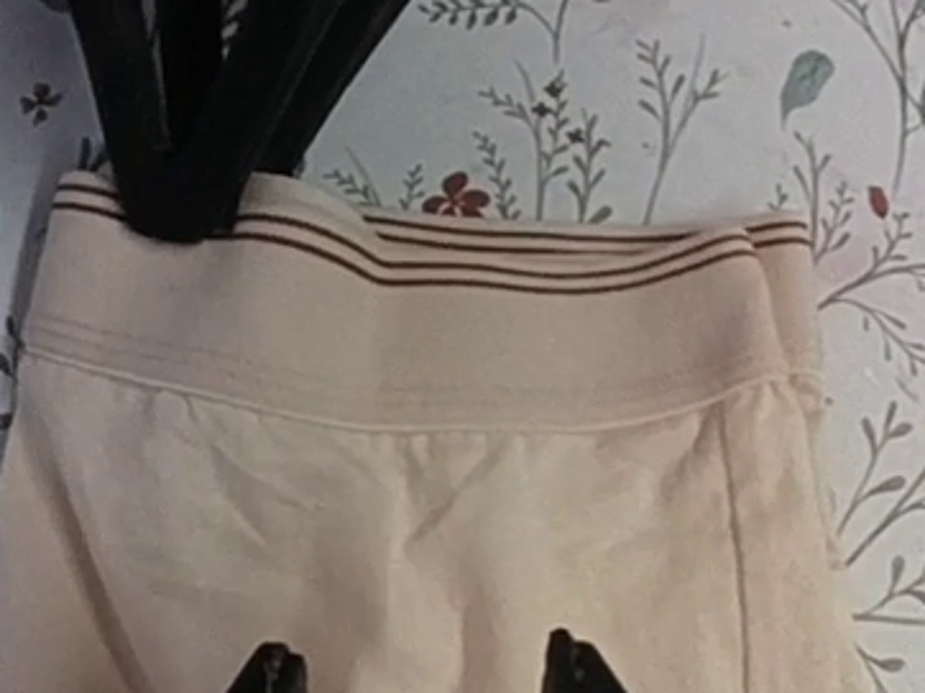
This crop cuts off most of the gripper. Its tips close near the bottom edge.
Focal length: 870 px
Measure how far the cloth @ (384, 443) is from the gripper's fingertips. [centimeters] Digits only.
5.8

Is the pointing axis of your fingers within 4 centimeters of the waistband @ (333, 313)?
yes

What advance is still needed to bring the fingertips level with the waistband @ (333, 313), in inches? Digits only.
2.9

